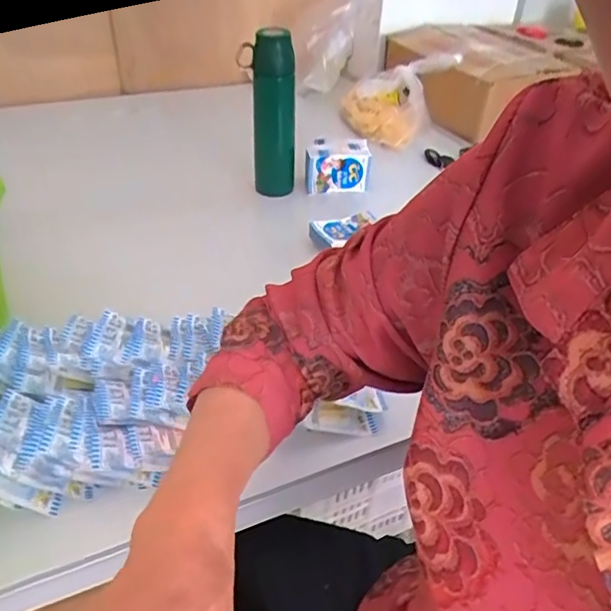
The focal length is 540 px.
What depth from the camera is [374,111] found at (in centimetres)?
120.4

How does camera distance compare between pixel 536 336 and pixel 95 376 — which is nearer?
pixel 536 336

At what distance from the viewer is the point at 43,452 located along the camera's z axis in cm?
44.2

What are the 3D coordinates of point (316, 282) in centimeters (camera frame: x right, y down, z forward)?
(0.8, -1.6, 36.6)

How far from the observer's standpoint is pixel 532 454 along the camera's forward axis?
25.5cm

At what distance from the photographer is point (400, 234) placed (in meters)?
0.313

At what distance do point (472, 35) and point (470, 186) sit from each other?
1410 millimetres

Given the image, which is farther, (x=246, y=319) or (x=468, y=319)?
(x=246, y=319)

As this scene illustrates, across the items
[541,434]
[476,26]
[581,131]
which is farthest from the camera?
[476,26]

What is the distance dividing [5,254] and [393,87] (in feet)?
2.980

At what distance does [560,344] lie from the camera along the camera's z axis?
0.697 feet

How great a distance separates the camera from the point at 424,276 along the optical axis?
0.297 m

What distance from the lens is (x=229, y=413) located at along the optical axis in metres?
0.315

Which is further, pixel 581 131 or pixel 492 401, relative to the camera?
pixel 492 401

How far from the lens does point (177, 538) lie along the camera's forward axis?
0.235m

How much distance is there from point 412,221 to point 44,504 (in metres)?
0.379

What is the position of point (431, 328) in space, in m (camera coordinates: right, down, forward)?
(0.071, 0.013, 0.306)

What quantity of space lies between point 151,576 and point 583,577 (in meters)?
0.182

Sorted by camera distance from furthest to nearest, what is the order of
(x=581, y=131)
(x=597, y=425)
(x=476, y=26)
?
(x=476, y=26) → (x=581, y=131) → (x=597, y=425)

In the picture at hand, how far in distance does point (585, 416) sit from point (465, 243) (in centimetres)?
9.1

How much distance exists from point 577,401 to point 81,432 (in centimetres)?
39.3

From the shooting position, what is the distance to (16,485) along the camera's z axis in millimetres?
437

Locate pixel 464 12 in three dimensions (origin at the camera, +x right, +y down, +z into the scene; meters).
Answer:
(0.439, -0.808, 1.494)
